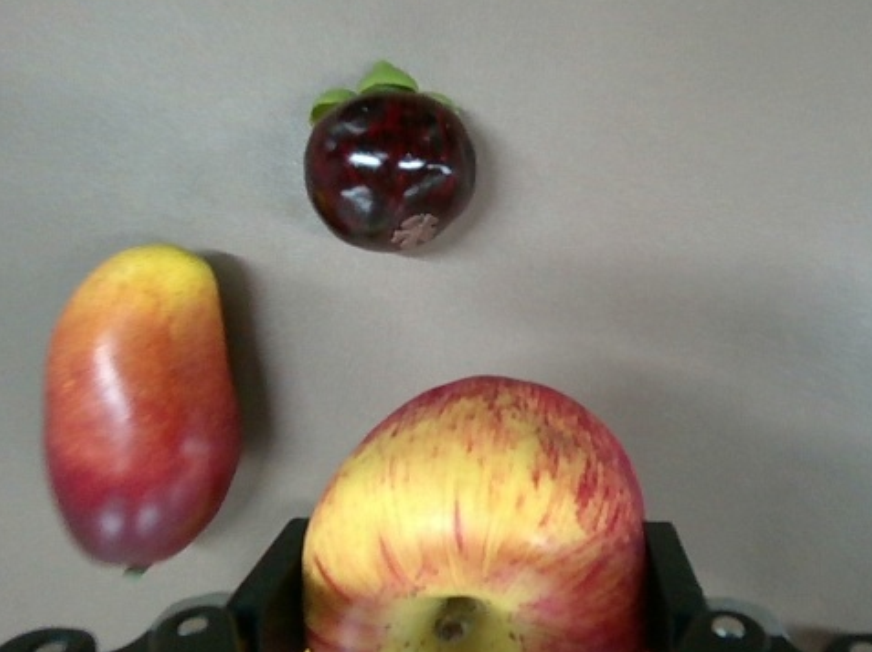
length (the red-yellow mango) (inches) = 4.4
the apple range from camera (inches) = 4.7
